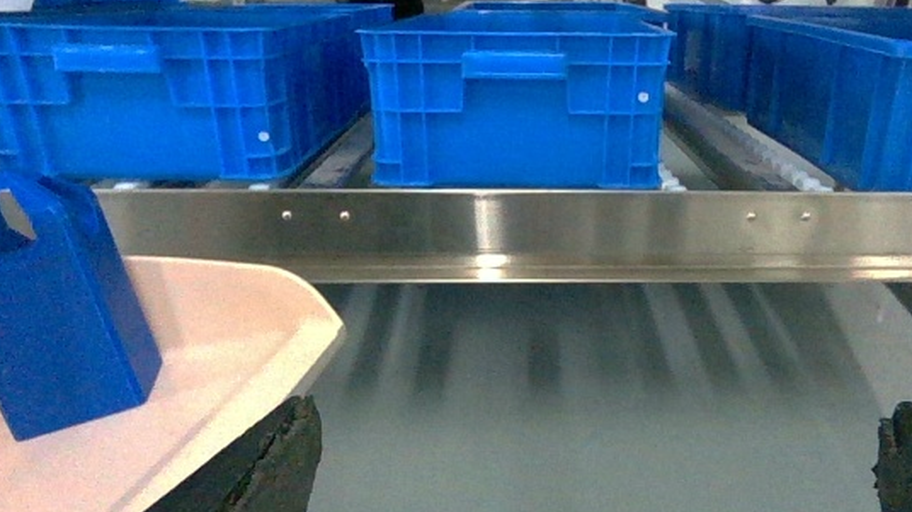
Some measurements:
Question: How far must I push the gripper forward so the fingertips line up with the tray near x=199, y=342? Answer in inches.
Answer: Roughly 6.1 inches ahead of the tips.

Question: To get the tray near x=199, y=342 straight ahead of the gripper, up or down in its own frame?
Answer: Go down.

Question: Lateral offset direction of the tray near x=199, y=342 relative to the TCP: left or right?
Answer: Left for the tray near x=199, y=342.

